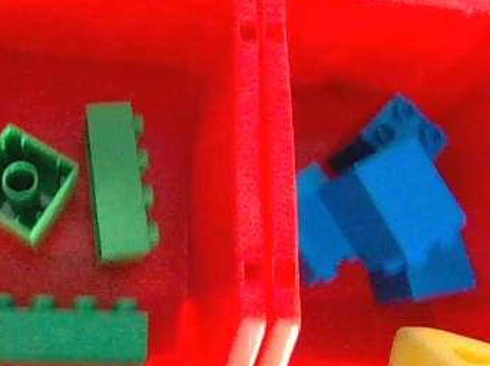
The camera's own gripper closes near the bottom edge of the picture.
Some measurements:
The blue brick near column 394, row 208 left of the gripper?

no

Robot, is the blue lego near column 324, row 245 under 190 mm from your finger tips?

yes

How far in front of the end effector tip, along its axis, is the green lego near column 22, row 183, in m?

approx. 0.123 m

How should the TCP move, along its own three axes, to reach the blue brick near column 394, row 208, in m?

right by 0.078 m, then down by 0.040 m, then forward by 0.111 m

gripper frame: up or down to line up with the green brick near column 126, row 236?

down

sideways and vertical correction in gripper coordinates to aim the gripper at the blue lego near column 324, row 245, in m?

right by 0.057 m, then down by 0.066 m

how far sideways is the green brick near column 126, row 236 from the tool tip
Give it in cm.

left by 2.3 cm

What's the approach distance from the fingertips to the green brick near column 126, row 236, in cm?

approx. 11.3 cm

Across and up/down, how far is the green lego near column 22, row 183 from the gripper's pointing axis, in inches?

left by 2.5 in, then down by 1.5 in

